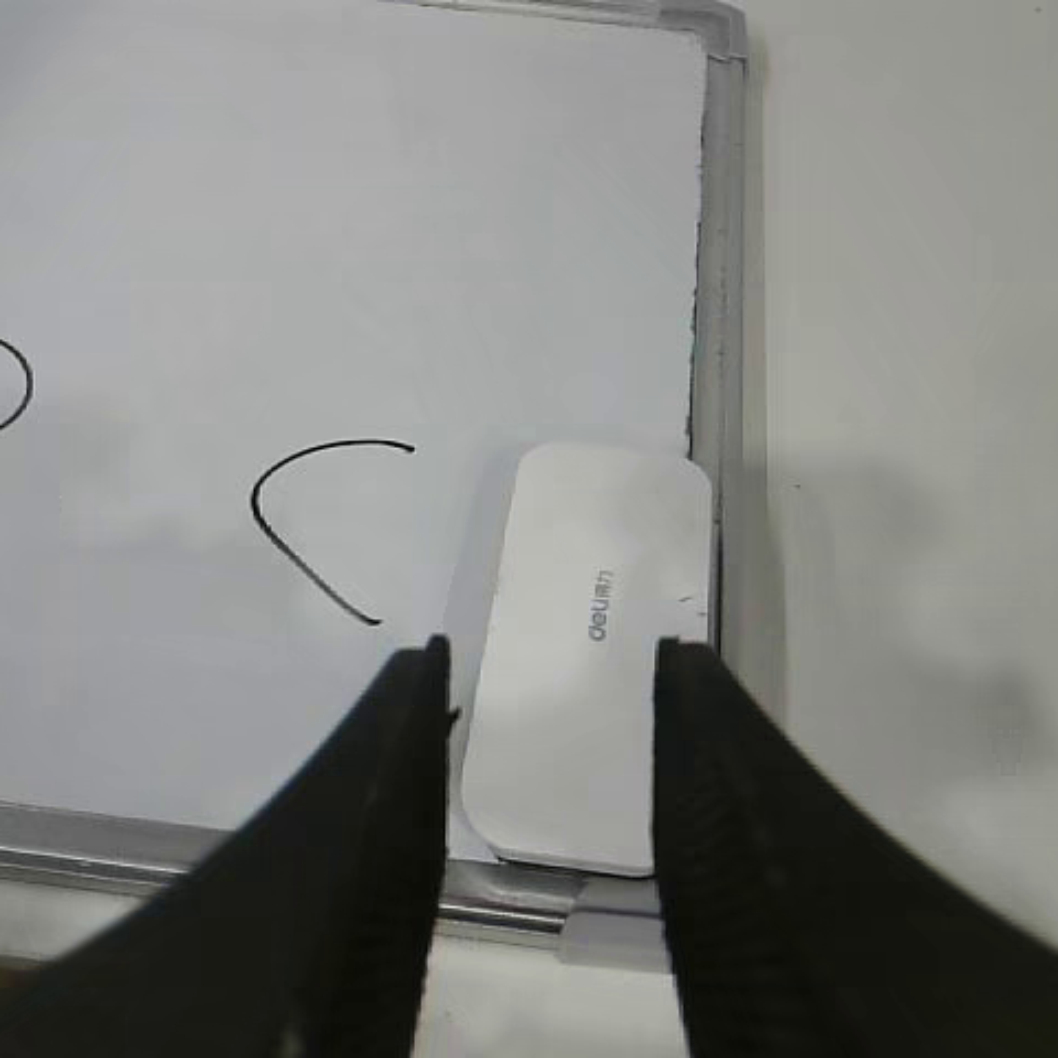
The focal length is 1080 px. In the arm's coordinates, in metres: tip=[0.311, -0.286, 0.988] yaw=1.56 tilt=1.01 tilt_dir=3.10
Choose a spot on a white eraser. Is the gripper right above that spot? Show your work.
White eraser: pixel (587, 640)
Spot straight below the gripper: (497, 995)
Offset right in the picture ≈ 0.023 m
Offset up in the picture ≈ 0.082 m
Picture right, in the arm's axes = (cos(yaw), sin(yaw)) = (cos(1.56), sin(1.56)) = (0.011, 1.000)
Picture up, in the arm's axes = (-sin(yaw), cos(yaw)) = (-1.000, 0.011)
Move = offset right × picture right + offset up × picture up = 0.023 × (0.011, 1.000) + 0.082 × (-1.000, 0.011) = (-0.082, 0.024) m
Target = tip + move = (0.311, -0.286) + (-0.082, 0.024) = (0.229, -0.262) m
Distance to move = √((-0.082)² + 0.024²) = 0.085 m
Lined up (within 0.02 m)? 0.085 ≥ 0.02, so no
